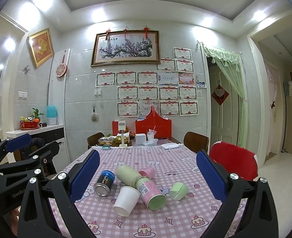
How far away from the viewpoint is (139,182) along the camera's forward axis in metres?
0.399

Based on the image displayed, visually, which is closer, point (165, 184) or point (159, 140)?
point (165, 184)

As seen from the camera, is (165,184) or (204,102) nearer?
(165,184)

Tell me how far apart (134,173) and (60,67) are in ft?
6.029

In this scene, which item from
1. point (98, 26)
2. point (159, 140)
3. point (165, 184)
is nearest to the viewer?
point (165, 184)

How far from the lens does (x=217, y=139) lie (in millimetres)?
2243

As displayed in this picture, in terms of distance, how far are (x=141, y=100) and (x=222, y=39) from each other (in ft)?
6.428

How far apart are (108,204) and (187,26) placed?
2.330m

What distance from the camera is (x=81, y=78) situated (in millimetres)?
1487

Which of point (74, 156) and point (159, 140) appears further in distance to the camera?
point (74, 156)

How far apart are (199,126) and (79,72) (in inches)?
74.81

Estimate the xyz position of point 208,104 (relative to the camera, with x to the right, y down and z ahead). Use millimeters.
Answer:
(912, -212, 1598)

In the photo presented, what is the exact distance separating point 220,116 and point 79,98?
2.559 metres

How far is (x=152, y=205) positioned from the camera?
0.992 ft

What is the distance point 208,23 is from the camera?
1396 mm

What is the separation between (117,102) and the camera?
1.535 metres

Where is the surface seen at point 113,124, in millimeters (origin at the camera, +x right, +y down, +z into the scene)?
(-383, 66, 1406)

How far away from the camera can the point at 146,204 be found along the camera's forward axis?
0.303 meters

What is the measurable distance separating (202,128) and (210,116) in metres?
0.227

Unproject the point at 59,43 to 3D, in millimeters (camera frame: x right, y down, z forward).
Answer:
(-1543, -1311, 1414)

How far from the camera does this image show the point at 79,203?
0.302m

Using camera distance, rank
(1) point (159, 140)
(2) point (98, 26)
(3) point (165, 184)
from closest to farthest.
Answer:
(3) point (165, 184), (1) point (159, 140), (2) point (98, 26)

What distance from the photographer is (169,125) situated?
4.524 ft
